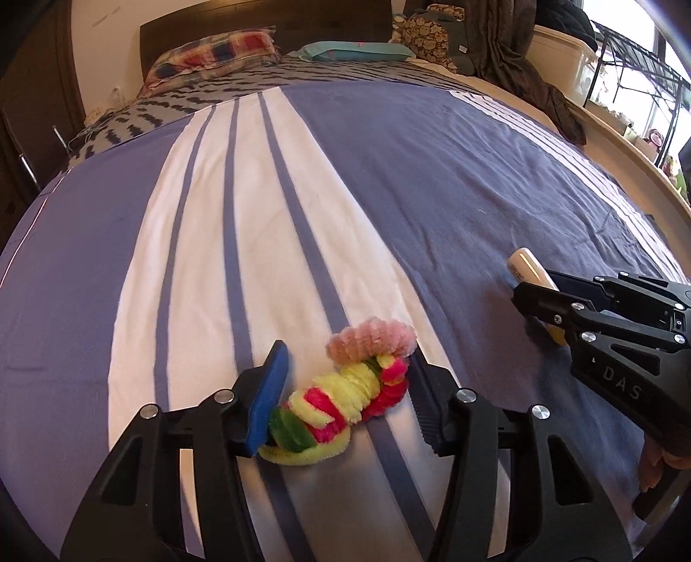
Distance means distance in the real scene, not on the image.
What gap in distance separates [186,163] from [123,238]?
134 mm

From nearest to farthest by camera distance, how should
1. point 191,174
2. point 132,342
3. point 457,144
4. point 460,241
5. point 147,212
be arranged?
point 132,342
point 460,241
point 147,212
point 191,174
point 457,144

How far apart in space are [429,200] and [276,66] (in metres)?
1.074

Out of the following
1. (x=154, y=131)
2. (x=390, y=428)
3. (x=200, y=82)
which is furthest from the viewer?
(x=200, y=82)

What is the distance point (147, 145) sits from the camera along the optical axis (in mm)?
343

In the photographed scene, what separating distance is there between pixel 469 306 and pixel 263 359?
0.119 meters

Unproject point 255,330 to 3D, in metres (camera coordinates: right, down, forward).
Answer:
(-0.049, 0.028, 0.136)

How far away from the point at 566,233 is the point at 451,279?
6.76 inches

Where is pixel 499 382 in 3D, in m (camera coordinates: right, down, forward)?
(0.081, 0.055, 0.116)

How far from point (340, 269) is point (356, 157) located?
0.484 feet

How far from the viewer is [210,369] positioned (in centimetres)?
12.2

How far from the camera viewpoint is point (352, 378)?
0.318 feet

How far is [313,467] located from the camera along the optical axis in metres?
0.095

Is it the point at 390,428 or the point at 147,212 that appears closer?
the point at 390,428

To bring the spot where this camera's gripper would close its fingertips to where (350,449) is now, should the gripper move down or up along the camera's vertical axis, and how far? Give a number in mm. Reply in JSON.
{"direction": "down", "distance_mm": 41}

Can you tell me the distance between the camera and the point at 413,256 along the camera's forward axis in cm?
16.8

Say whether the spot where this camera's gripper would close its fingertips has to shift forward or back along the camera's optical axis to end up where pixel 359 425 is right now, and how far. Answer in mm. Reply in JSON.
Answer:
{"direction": "back", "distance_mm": 23}

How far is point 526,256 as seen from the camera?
139 millimetres

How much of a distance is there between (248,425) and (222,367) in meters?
0.066

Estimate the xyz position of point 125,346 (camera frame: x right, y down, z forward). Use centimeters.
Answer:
(-14.4, 4.4, 12.4)

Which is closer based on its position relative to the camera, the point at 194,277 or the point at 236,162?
the point at 194,277

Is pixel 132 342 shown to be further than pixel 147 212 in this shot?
No

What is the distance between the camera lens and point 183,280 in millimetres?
158

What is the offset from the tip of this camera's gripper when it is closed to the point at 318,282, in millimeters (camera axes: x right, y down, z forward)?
(-16, -33, 24)

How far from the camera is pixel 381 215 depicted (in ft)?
0.632

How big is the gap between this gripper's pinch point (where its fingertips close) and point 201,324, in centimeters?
8.5

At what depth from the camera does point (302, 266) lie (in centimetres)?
16.2
